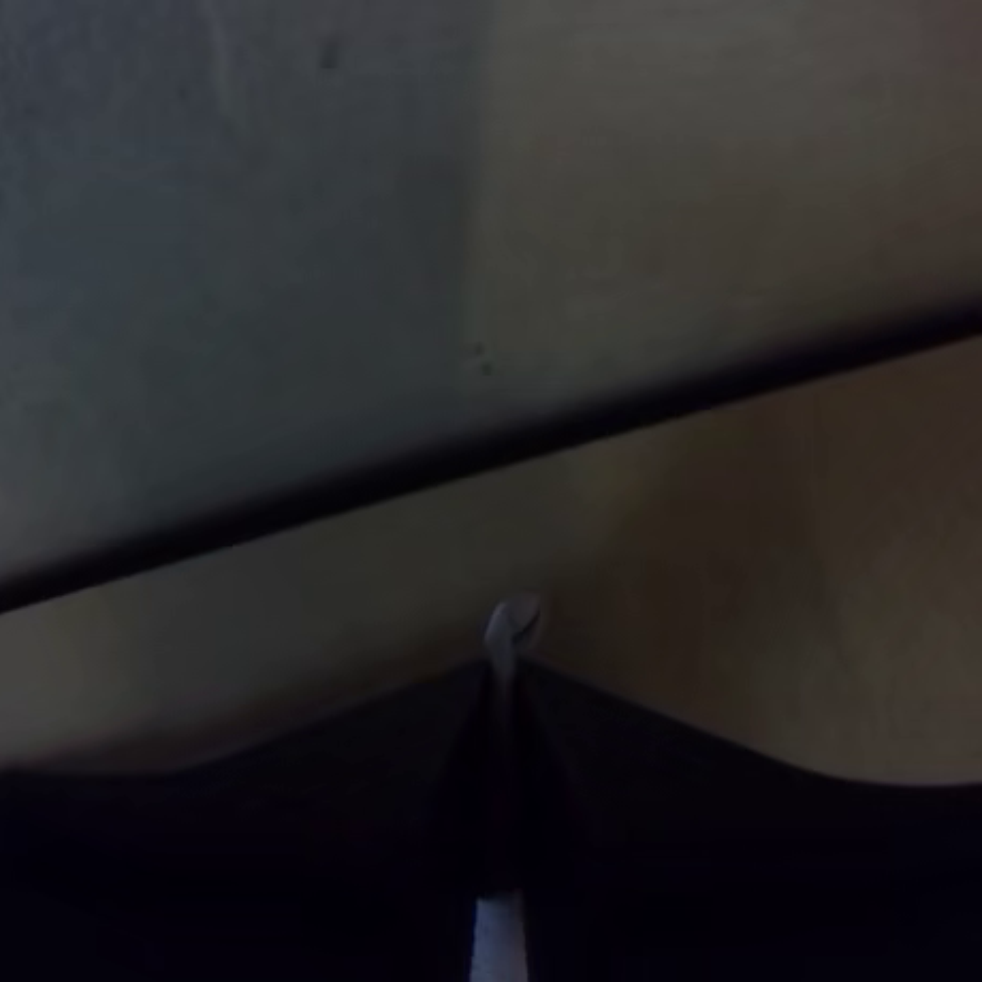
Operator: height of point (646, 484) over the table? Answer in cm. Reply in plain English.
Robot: It's 0.0 cm up.
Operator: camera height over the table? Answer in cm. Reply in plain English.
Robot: It's 13.2 cm up.
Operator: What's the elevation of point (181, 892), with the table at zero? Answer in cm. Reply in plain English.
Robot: Its height is 9.3 cm.
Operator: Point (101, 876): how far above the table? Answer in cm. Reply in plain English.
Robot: Its height is 9.4 cm.
